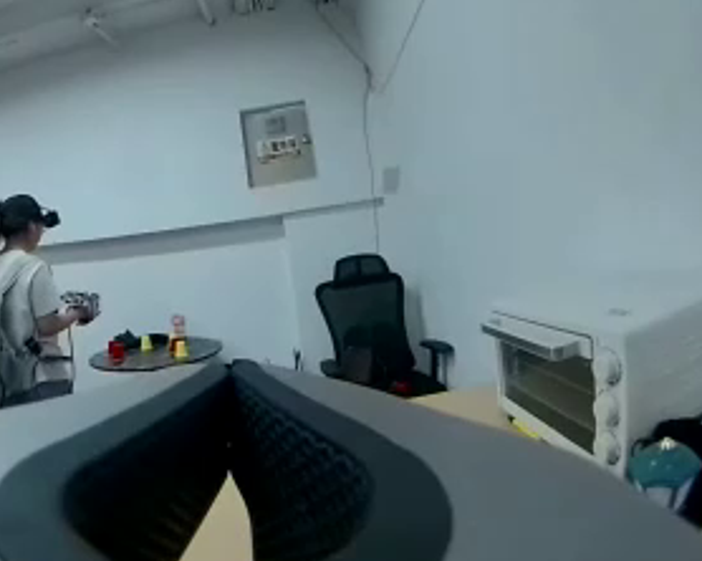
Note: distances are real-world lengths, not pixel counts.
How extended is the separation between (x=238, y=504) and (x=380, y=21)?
2.25m

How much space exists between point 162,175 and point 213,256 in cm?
67.3

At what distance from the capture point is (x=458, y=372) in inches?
79.58

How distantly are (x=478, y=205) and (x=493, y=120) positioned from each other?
35.9 cm

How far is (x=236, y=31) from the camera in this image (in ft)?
7.53

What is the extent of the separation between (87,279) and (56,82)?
5.295 feet

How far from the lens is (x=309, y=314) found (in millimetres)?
2579

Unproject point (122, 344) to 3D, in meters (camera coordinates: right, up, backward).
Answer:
(-1.372, -0.463, -2.121)

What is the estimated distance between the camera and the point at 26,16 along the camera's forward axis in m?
1.61

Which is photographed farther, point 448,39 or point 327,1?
point 327,1

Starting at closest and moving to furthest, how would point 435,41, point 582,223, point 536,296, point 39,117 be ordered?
point 582,223, point 536,296, point 435,41, point 39,117

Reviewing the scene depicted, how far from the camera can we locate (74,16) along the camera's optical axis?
5.522 feet

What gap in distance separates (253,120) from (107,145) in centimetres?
111.1

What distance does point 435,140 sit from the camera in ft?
5.61

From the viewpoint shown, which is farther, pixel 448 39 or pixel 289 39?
pixel 289 39

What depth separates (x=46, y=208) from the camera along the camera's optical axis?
2192 mm

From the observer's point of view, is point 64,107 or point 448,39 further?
point 64,107

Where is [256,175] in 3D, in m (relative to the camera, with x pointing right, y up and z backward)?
(-0.613, 0.688, -2.415)

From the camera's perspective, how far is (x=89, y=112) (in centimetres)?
216.5

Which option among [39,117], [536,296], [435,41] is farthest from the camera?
[39,117]

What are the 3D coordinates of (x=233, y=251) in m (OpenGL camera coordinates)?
(-0.784, 0.181, -2.510)

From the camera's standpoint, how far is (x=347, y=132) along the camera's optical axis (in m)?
2.46

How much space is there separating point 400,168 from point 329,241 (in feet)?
2.16
